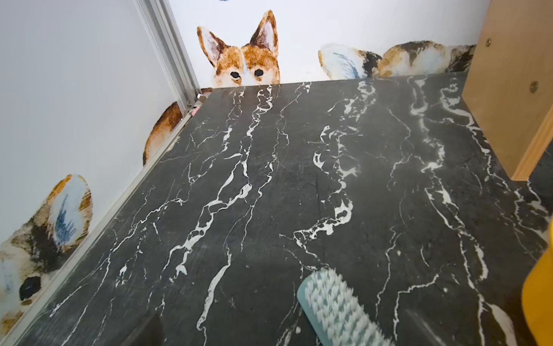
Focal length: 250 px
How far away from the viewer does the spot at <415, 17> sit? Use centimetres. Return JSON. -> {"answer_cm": 37.0}
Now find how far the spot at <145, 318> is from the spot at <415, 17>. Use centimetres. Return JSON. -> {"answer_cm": 45.7}
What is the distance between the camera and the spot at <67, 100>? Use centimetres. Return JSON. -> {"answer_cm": 31.0}
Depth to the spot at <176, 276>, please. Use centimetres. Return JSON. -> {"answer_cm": 21.6}
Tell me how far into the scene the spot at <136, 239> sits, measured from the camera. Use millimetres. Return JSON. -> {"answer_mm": 254}
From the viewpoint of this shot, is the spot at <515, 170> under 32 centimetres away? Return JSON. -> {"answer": true}
